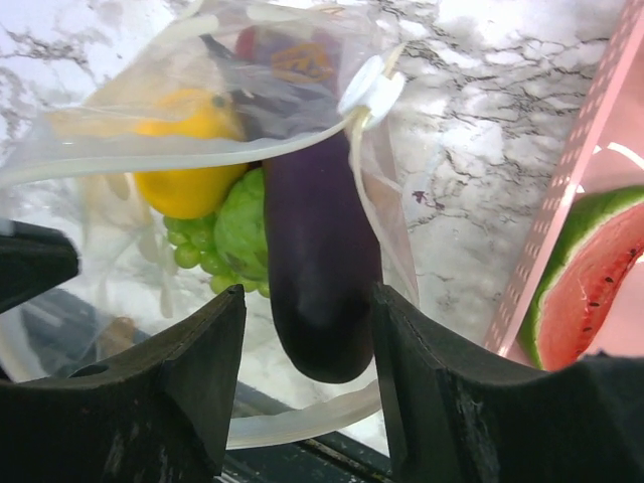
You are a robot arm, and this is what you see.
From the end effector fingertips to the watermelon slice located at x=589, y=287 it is 20cm.
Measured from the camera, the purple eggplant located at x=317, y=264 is 14cm away.
